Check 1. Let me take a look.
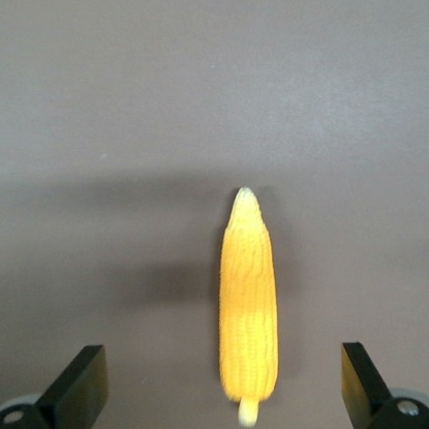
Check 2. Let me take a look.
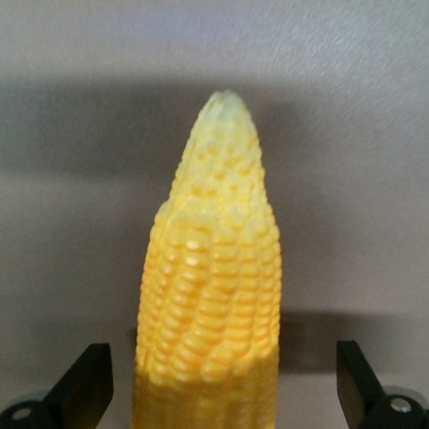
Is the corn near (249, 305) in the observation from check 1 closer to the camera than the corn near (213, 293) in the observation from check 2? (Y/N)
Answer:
N.
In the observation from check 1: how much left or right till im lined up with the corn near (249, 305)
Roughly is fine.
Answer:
1 cm to the right.
